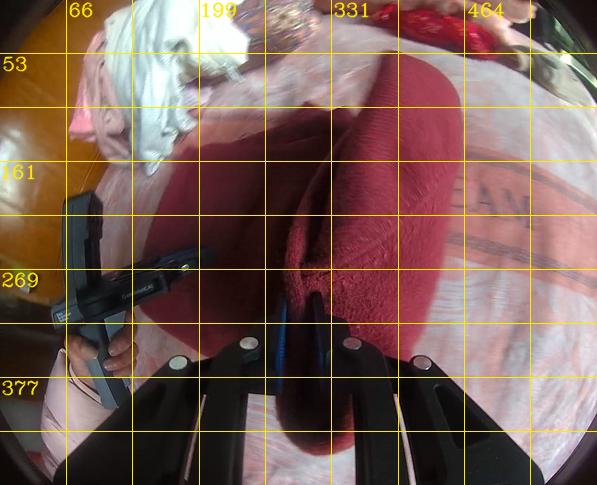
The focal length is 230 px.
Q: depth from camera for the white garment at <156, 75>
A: Somewhere near 25.3 cm.
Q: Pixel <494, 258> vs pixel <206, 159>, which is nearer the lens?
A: Looks like pixel <494, 258>.
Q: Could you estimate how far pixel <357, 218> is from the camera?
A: Depth: 12.7 cm.
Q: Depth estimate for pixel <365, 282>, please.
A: Pixel <365, 282> sits about 12.4 cm away.
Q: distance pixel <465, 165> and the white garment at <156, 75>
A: Roughly 48.1 cm in a straight line.
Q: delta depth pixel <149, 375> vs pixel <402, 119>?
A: Pixel <149, 375> sits 11.9 cm further back.
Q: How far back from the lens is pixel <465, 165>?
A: The camera is 19.3 cm from pixel <465, 165>.
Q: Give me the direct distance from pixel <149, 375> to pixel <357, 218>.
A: Somewhere around 37.9 cm.
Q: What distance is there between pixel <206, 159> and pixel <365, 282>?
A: Looks like 28.0 cm.
